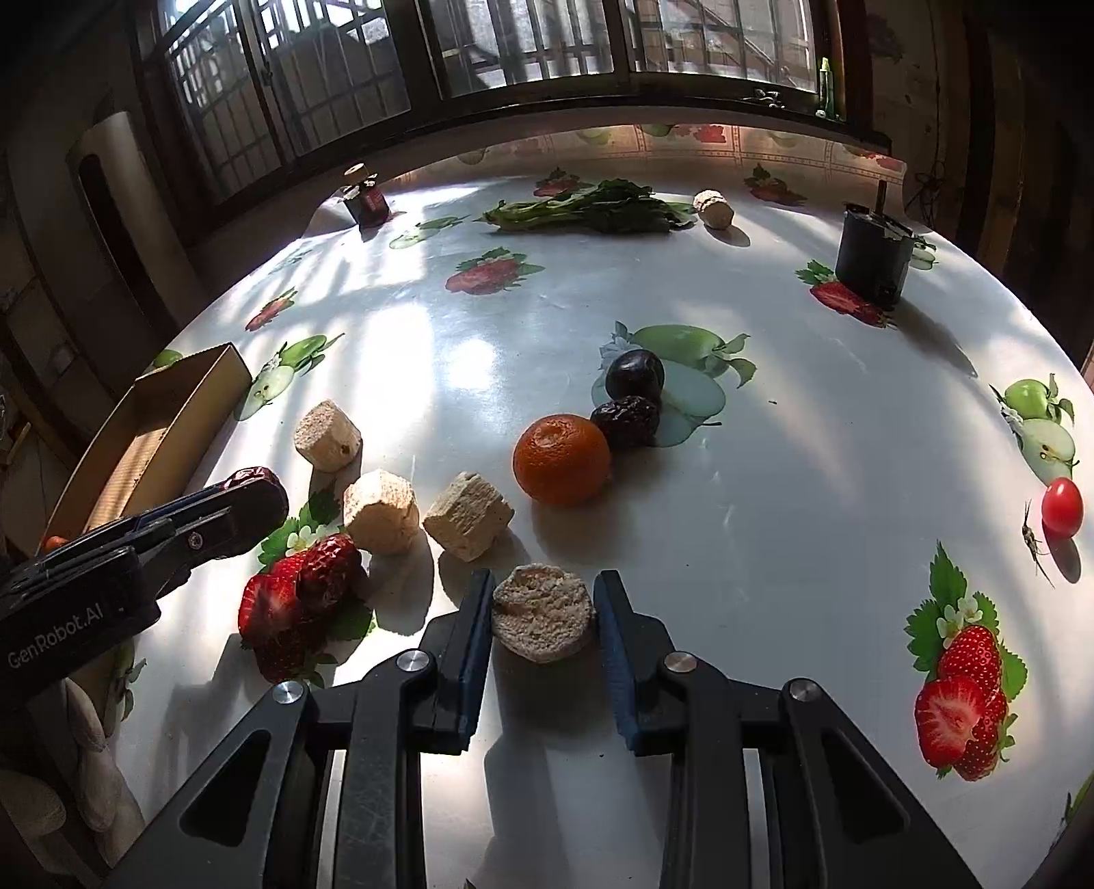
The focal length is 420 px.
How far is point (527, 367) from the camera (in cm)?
20.4
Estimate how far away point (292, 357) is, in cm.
27.1
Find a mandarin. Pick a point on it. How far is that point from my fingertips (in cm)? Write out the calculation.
Where the fingertips would meet: pixel (544, 588), depth ≈ 12.9 cm
Mandarin: pixel (560, 458), depth ≈ 13.5 cm
Ahead = object depth - fingertip depth = 13.5 - 12.9 = 0.6 cm
Right of the fingertips ≈ 0.5 cm
Down from the fingertips ≈ -4.1 cm
Straight-line distance = sqrt(ahead^2 + right^2 + down^2) = sqrt(0.6^2 + 0.5^2 + (-4.1)^2) = 4.2 cm
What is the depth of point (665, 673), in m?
0.075
